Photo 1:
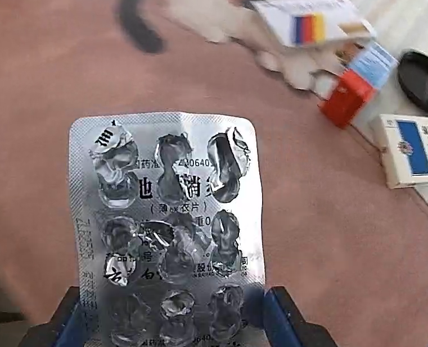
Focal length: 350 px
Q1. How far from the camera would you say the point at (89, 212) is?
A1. It's about 10.6 cm away.

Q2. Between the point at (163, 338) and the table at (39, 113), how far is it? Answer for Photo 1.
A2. Roughly 24.1 cm in a straight line.

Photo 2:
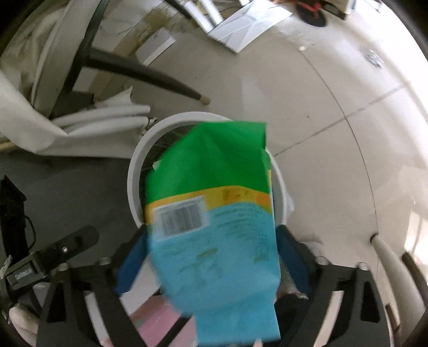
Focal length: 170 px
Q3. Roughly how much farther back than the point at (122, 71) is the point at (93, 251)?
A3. Roughly 13.7 cm.

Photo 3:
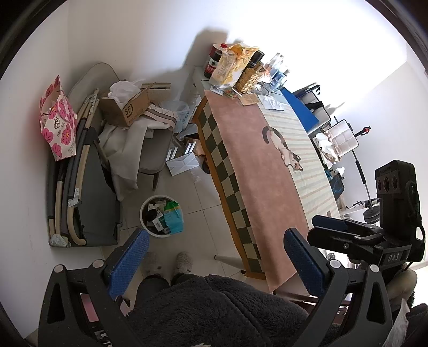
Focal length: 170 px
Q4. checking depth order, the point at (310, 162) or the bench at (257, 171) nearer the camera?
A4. the bench at (257, 171)

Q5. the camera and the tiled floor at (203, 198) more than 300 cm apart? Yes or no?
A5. No

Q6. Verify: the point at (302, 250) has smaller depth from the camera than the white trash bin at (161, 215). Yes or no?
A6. Yes

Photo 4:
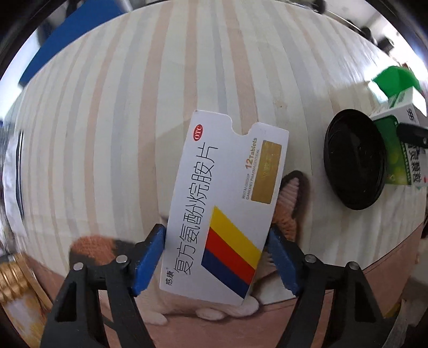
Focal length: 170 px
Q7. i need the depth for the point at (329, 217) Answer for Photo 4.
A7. Looks like 11.3 cm.

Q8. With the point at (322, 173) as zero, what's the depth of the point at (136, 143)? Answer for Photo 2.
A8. Close to 9.2 cm.

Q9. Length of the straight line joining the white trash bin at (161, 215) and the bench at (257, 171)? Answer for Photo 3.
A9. ~57.2 cm

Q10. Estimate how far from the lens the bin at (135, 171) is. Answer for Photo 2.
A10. Around 24.8 cm.

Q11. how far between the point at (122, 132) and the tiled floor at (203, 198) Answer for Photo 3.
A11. My estimate is 80.9 cm.

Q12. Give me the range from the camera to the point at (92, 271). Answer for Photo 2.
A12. Estimated at 6.2 cm.

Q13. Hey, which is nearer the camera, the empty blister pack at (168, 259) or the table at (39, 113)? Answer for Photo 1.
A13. The empty blister pack is the nearer one.

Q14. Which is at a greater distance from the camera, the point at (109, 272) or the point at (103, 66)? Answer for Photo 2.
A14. The point at (103, 66), it's more distant.

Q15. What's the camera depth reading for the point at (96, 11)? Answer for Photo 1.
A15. Somewhere near 32.7 cm.

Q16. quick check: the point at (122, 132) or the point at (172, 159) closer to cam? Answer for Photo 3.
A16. Pretty sure it's the point at (122, 132).

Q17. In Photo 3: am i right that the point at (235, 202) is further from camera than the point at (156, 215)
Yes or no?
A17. No

